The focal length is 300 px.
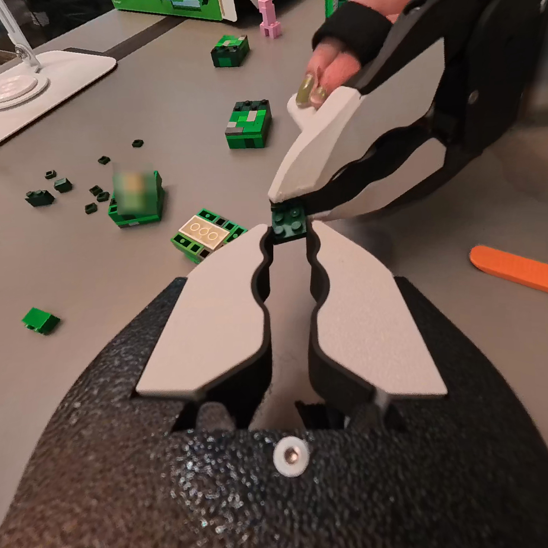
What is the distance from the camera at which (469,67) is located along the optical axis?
117 millimetres

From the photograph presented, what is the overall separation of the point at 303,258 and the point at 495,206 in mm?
134

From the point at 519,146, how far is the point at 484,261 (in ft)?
0.403

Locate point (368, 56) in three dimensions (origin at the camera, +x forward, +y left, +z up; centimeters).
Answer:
(11.9, -4.2, 9.5)

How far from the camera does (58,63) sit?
0.411 m

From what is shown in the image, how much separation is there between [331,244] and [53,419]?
0.291 ft

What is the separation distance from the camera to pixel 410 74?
4.38 inches

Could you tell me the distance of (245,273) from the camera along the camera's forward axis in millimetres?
97

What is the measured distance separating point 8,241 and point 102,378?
0.246 meters

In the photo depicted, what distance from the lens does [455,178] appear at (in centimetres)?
20.7

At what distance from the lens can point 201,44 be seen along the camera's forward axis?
0.394 m

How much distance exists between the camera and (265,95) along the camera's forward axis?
30.2 cm

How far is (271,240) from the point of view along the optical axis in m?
0.124

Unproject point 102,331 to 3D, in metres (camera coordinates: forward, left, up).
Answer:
(0.189, 0.101, -0.032)

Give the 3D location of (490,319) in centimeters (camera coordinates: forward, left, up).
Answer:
(15.6, -11.6, -2.3)

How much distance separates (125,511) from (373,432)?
40 mm

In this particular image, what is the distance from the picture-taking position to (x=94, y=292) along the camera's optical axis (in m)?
0.205
